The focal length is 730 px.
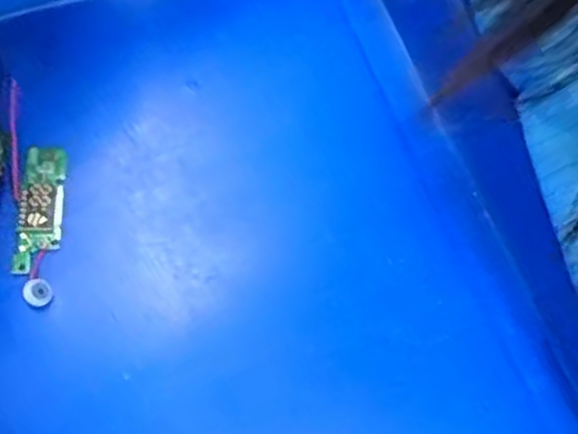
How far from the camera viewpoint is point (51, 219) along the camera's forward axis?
0.736 ft

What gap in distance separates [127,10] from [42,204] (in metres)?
0.083

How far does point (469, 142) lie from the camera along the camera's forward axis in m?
0.249

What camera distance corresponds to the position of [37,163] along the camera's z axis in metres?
0.232

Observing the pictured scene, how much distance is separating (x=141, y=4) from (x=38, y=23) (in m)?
0.037

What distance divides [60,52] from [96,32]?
0.048ft

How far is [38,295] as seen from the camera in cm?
21.3

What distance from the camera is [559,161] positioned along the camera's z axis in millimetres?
207

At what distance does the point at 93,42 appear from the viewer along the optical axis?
0.265 m

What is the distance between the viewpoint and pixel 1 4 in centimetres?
24.7

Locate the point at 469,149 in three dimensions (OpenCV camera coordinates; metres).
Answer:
(0.061, -0.023, 0.250)

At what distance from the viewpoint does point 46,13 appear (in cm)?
25.5

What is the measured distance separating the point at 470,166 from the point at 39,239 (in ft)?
0.468

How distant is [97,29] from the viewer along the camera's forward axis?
0.265m

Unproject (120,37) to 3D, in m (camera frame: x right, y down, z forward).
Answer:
(-0.062, -0.066, 0.268)

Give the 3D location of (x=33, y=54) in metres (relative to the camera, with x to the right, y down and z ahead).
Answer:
(-0.090, -0.057, 0.258)
